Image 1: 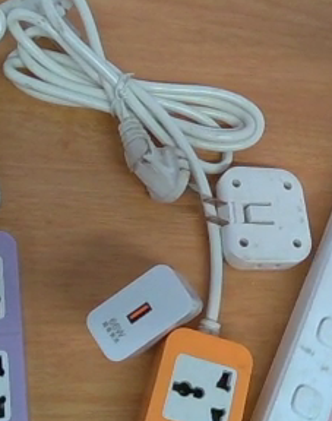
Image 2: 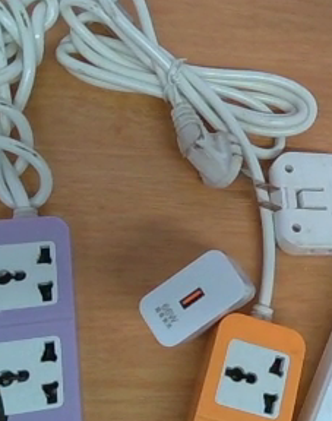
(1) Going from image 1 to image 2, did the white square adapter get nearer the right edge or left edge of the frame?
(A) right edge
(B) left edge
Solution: A
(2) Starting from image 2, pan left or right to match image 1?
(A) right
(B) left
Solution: A
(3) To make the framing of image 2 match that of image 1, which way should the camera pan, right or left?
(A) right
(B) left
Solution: A
